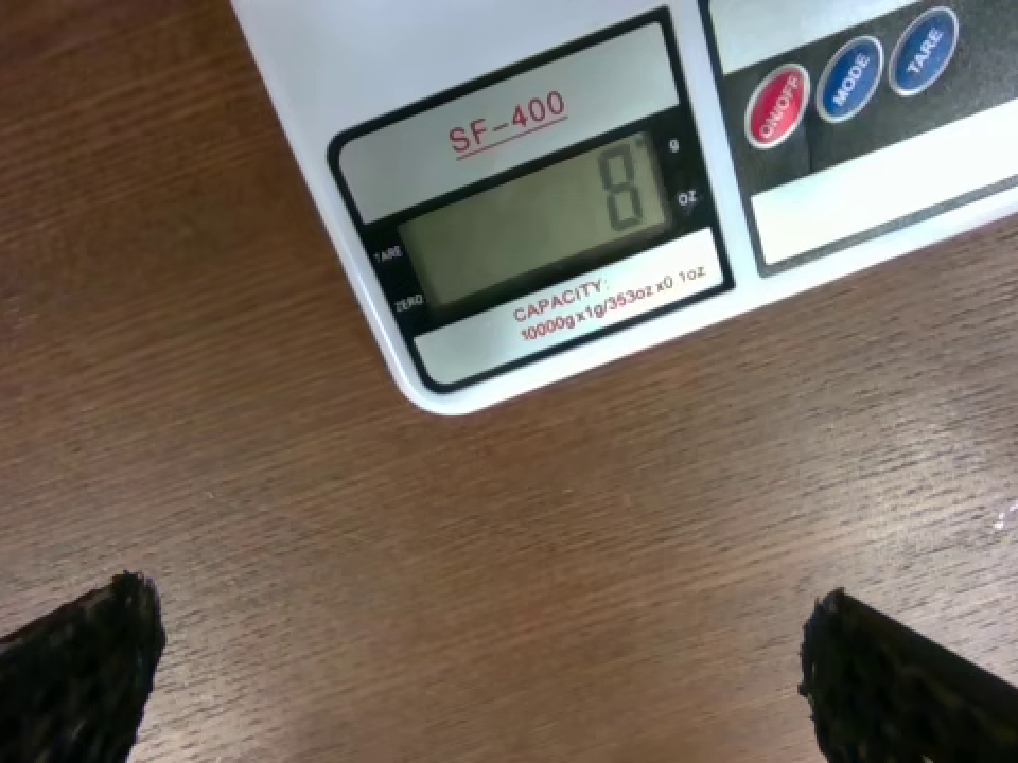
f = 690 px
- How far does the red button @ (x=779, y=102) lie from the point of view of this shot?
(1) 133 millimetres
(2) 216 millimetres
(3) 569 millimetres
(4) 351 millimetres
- (1)
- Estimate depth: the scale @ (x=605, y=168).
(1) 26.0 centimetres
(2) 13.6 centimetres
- (2)
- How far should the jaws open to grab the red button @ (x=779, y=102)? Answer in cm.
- 1.1 centimetres
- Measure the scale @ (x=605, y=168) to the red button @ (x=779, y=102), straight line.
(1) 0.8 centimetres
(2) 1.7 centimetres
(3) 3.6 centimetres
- (3)
